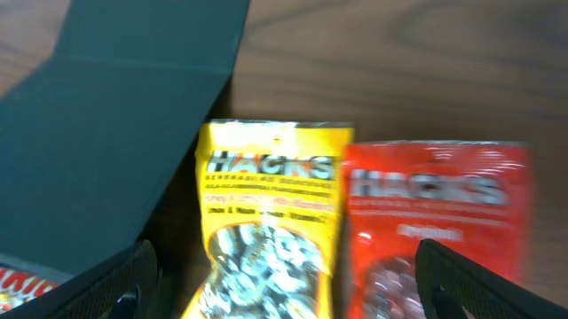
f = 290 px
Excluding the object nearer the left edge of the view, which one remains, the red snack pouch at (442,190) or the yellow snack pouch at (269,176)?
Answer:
the red snack pouch
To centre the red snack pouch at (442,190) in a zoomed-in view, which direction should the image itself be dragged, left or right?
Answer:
left
